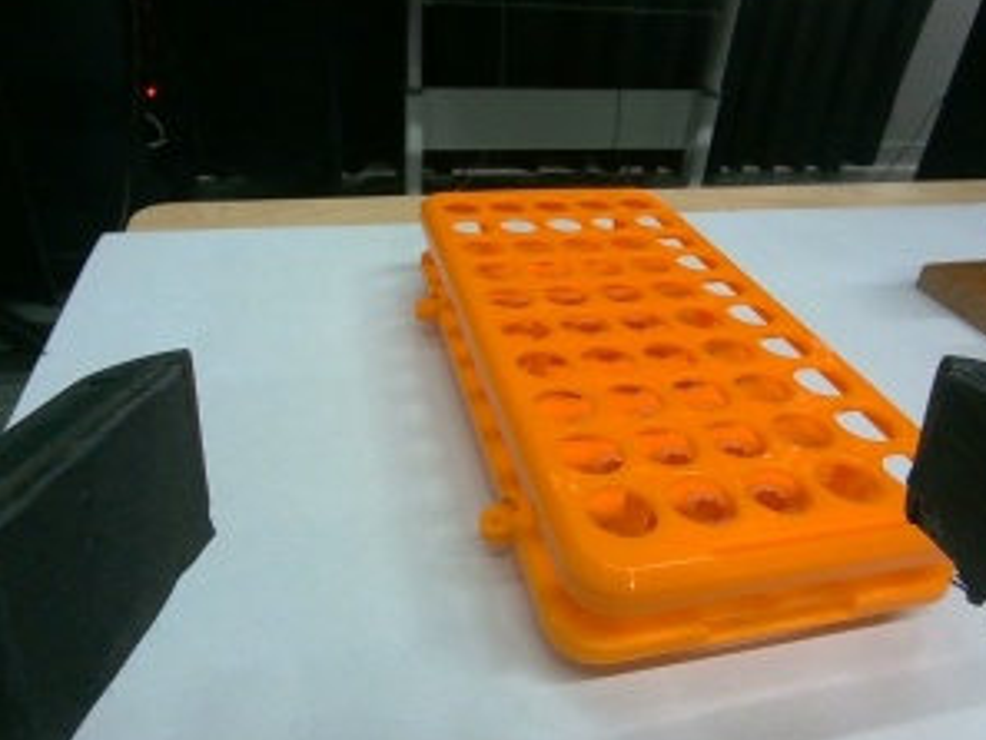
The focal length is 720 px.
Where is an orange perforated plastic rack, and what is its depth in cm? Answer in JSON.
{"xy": [702, 449], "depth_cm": 20.5}
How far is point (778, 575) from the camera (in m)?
0.18
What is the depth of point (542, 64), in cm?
205.4
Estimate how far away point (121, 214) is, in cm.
139.2
